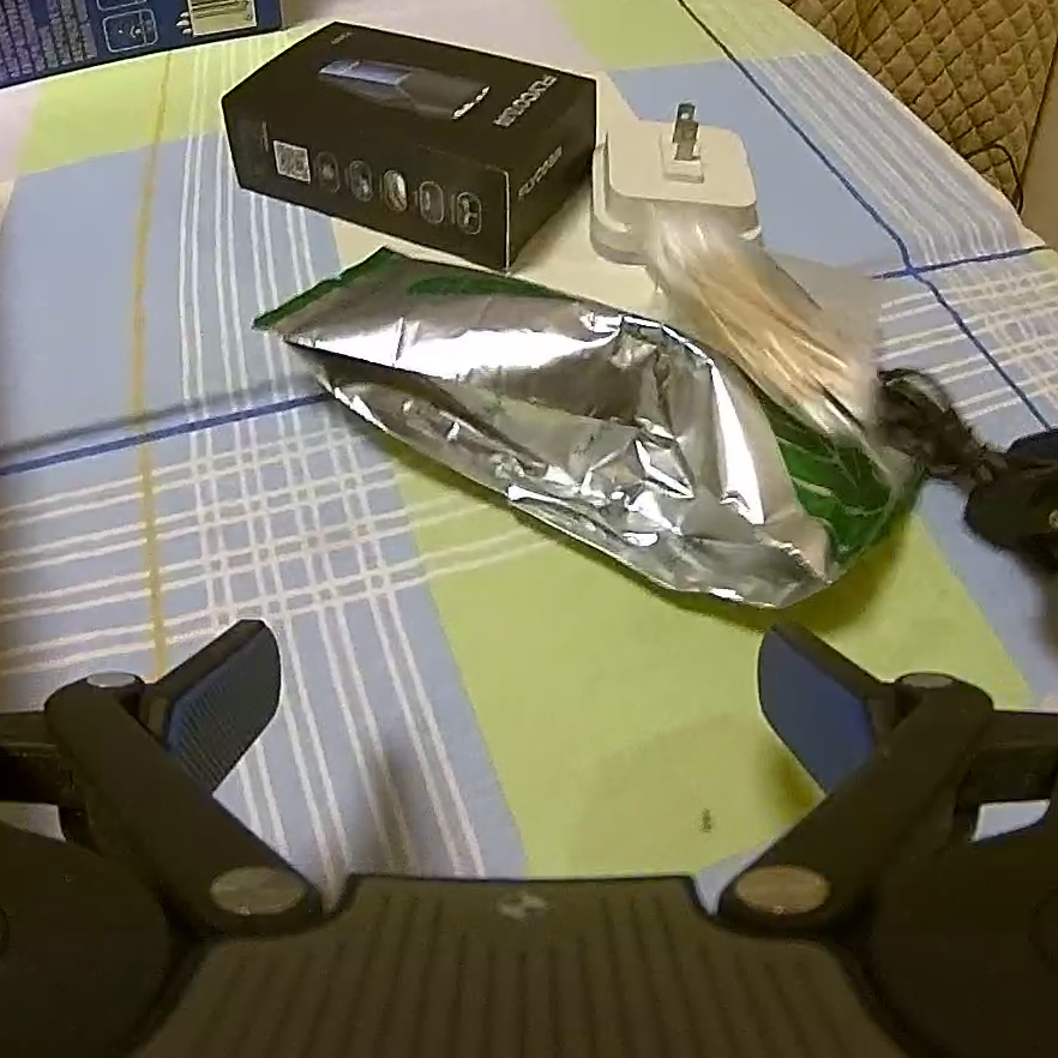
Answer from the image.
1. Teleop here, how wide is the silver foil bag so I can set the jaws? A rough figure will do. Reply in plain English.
roughly 6 centimeters
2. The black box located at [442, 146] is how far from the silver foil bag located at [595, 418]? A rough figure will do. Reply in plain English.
I'd say 12 centimeters.
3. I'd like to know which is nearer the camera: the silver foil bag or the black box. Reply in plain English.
The silver foil bag is closest.
